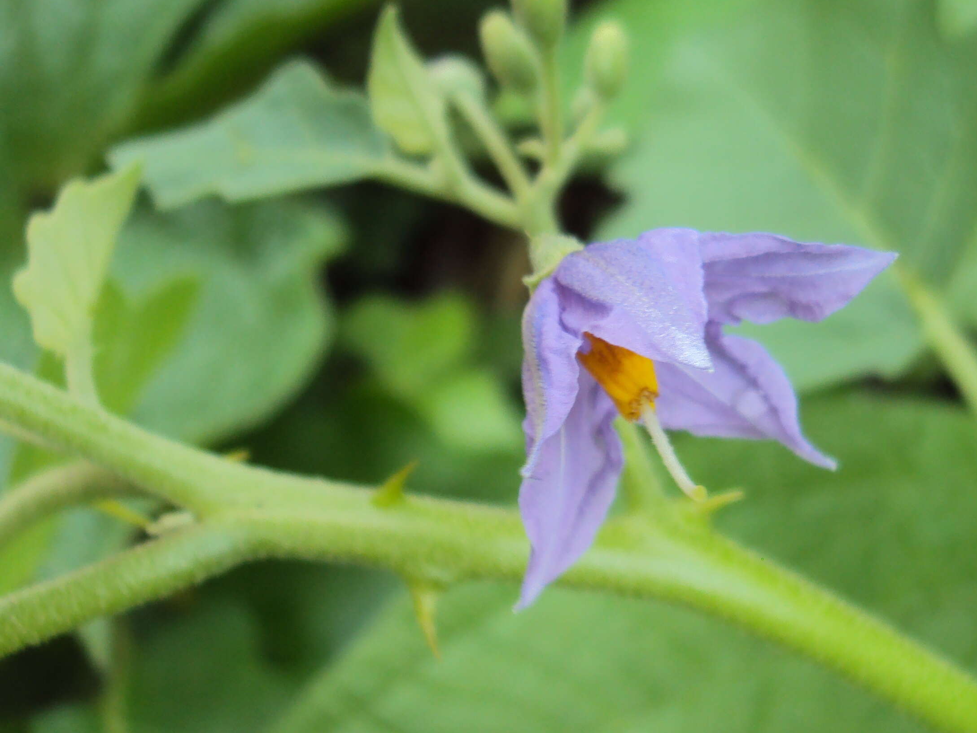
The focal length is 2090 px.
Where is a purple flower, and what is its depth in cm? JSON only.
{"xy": [660, 364], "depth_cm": 13.2}
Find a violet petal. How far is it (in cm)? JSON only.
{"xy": [570, 487], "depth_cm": 12.6}
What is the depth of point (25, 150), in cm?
22.7
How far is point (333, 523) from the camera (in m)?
0.129
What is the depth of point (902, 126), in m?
0.188
